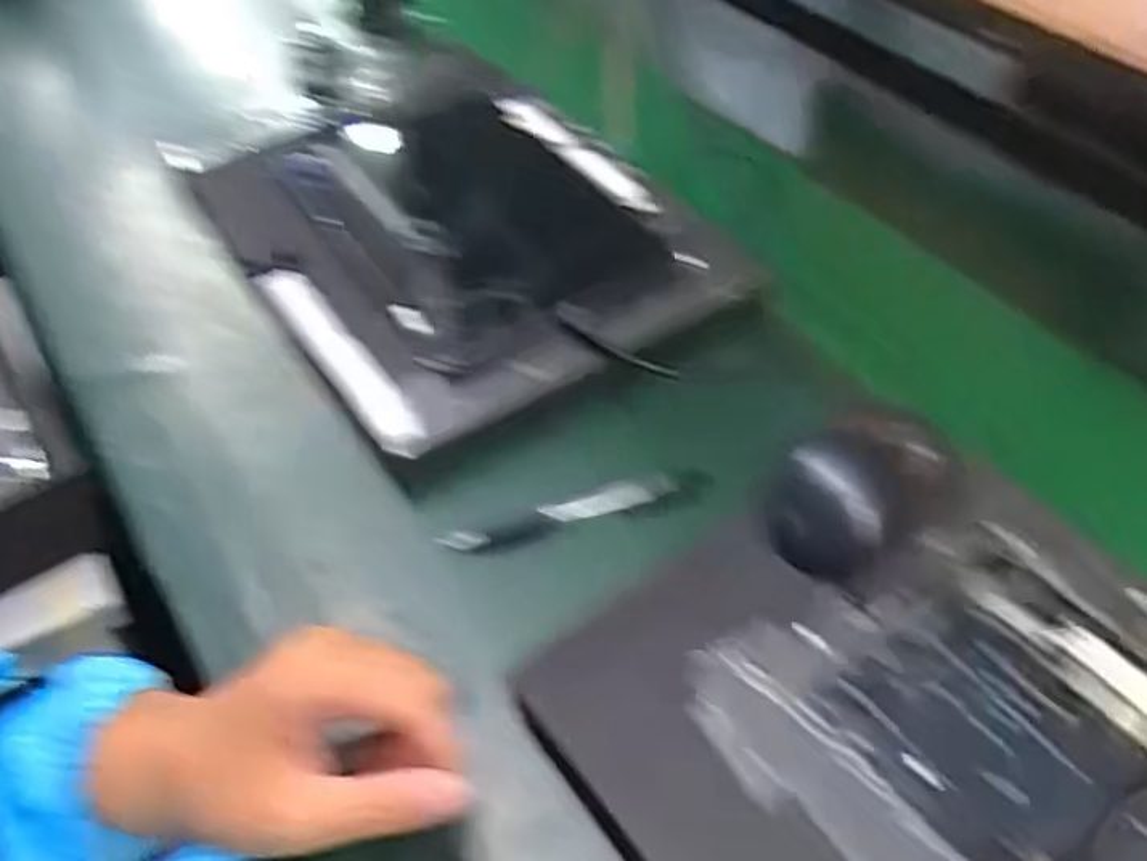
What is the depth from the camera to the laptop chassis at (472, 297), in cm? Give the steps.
Opposite edges: (190, 174), (755, 294)
True size across the view ≈ 38.5 cm
Size in pixels = √((755 − 190)² + (294 − 174)²) = 578 px
Focal length ≈ 970 px
Distance = focal length × true size ÷ size in pixels = 970 × 38.5 ÷ 578 = 64.6 cm
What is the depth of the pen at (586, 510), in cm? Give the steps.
Opposite edges: (441, 546), (711, 476)
True size across the view ≈ 14.6 cm
Size in pixels = √((711 − 441)² + (546 − 476)²) = 279 px
Distance = focal length × true size ÷ size in pixels = 970 × 14.6 ÷ 279 = 50.8 cm
